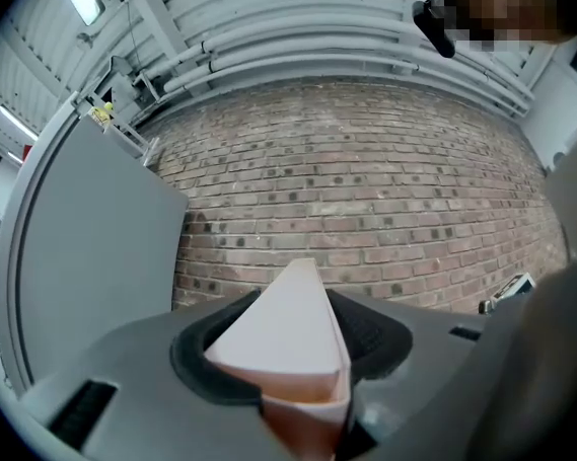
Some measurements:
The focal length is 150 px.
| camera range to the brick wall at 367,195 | 53 cm |
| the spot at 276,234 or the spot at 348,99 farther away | the spot at 348,99 |
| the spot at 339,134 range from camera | 62 cm |
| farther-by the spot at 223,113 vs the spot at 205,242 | 22 cm |
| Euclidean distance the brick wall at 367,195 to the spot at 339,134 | 34 cm |
